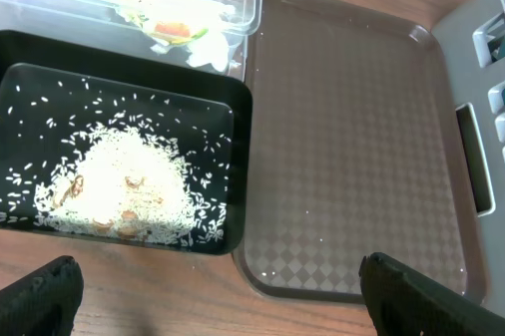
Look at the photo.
Q1. If we only count the gripper's forward direction, how far is the black tray near (27, 67) from the fingertips?
(A) 279 mm
(B) 178 mm
(C) 691 mm
(D) 439 mm
A1. A

Q2. For the next grasp on the black tray near (27, 67), shift left or shift right?
(A) right
(B) left
A2. B

Q3. For alignment with the black tray near (27, 67), how much vertical motion in the tool frame does the gripper need? [millimetres] Roughly is fine.
A3. 7 mm up

